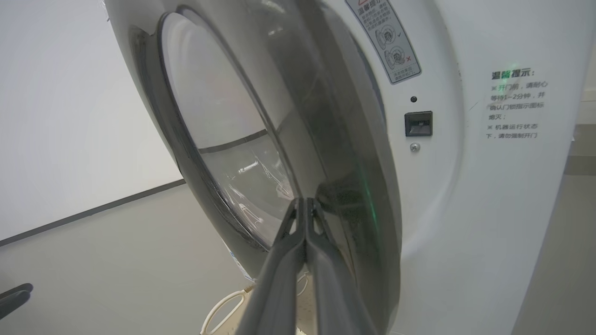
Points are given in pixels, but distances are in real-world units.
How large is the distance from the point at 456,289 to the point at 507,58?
19.5 cm

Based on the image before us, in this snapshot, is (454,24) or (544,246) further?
(544,246)

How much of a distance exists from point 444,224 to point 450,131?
78mm

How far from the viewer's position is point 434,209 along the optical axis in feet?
0.606

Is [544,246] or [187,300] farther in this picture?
[187,300]

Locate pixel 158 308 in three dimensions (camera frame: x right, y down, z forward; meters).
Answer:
(-0.392, 0.403, 0.611)

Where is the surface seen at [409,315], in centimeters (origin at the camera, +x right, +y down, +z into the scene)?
(13.0, 17.6, 25.5)

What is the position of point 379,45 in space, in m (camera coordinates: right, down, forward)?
(0.058, -0.085, 0.159)

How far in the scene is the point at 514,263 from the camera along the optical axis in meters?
0.158

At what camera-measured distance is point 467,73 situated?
4.96 inches

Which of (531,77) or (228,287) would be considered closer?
(531,77)

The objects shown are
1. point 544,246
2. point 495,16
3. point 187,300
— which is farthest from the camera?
point 187,300

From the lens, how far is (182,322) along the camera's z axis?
553 mm

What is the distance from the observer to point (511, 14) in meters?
0.104

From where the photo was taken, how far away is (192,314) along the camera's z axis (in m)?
0.570

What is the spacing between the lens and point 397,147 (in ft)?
0.612

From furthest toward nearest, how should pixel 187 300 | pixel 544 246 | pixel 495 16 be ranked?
pixel 187 300
pixel 544 246
pixel 495 16

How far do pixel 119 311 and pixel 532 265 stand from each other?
0.916m

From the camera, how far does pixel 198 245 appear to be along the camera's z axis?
2.667ft

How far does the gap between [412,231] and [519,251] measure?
0.076m

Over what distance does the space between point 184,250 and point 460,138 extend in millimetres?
900

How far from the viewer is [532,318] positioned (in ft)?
0.555

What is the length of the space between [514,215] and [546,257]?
0.040 meters
